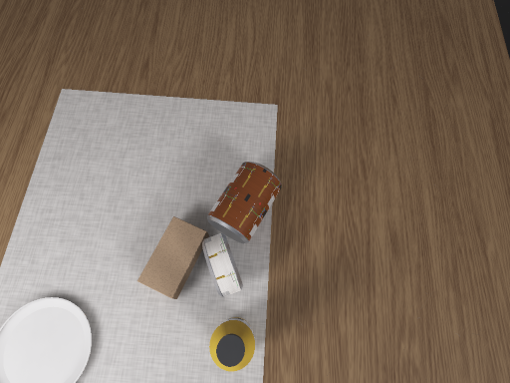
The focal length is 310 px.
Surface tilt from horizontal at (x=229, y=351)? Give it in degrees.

0 degrees

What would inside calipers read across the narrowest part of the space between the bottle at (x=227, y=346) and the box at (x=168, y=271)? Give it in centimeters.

7.6 cm

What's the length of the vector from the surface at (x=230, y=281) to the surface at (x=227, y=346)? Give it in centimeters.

9.1 cm

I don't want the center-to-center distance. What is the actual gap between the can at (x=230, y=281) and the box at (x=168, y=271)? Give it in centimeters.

0.5 cm

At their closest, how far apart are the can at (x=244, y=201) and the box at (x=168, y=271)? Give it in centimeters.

1.4 cm

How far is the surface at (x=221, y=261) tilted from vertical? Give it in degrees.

87 degrees

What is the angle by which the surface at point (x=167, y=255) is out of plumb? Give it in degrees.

90 degrees

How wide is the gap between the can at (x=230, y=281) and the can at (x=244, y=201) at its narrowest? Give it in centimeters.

0.6 cm

